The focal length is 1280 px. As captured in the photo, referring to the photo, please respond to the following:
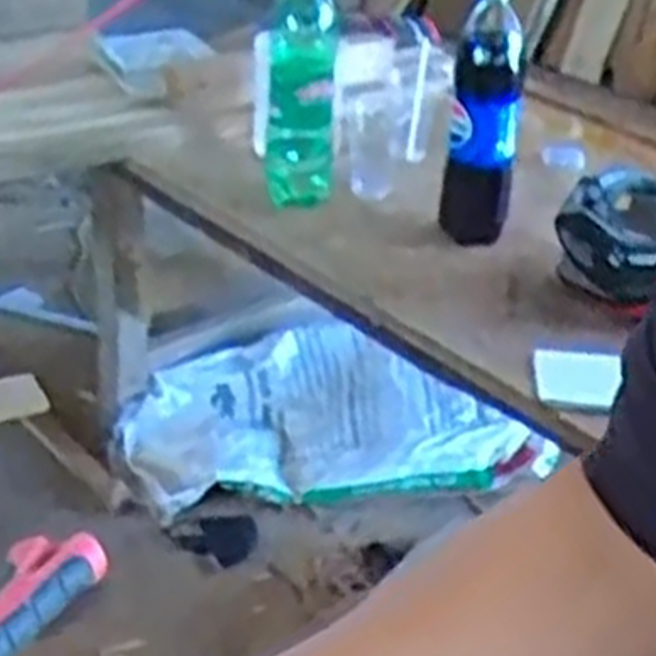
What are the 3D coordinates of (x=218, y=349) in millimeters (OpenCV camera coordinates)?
(-190, 36, 2248)

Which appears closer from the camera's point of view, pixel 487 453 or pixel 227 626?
pixel 227 626

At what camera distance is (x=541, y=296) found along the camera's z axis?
1.509m

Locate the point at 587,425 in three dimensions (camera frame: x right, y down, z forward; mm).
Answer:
(267, 100, 1306)

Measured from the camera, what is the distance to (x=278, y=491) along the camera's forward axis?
211.9 centimetres

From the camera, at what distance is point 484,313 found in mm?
1473

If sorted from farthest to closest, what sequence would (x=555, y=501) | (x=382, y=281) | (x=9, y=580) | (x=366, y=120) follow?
(x=366, y=120) > (x=382, y=281) > (x=9, y=580) > (x=555, y=501)

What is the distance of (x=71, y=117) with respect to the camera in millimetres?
1803

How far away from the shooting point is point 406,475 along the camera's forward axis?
209.5cm

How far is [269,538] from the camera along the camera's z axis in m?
2.039

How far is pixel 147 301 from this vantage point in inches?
84.13

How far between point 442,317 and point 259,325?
34.16 inches

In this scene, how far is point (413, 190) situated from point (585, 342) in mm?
462

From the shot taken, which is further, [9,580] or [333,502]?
[333,502]

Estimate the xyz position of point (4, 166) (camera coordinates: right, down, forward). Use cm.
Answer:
(-45.0, -22.5, 179.1)

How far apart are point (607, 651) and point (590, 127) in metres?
1.661

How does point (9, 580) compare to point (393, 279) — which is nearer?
point (9, 580)

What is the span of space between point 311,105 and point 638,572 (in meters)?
1.314

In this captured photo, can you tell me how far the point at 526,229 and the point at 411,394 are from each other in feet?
1.861

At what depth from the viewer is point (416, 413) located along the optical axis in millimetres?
2123

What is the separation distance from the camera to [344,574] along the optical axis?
198.3cm

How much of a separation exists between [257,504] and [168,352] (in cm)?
30.6

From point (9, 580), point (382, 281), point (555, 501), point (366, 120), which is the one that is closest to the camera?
point (555, 501)
